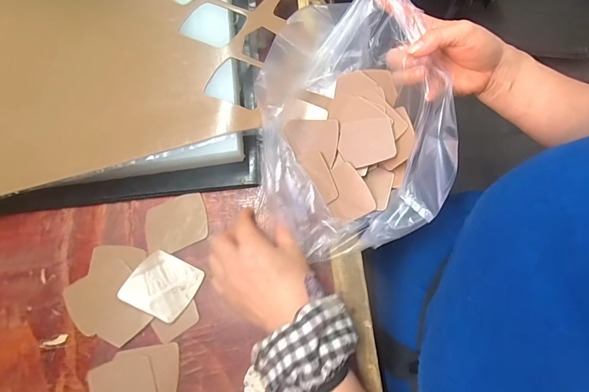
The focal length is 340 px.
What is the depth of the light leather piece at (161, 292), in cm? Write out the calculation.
Edges: (132, 271), (190, 303)
Real span ≈ 7.0 cm
Span in the image = √((190 − 132)² + (303 − 271)²) = 66 px
Depth = focal length × real span ÷ span in the image = 340 × 7.0 ÷ 66 = 36.1 cm
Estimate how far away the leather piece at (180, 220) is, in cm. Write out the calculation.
Edges: (144, 224), (208, 224)
Real span ≈ 7.2 cm
Span in the image = 208 − 144 = 64 px
Depth = focal length × real span ÷ span in the image = 340 × 7.2 ÷ 64 = 38.2 cm
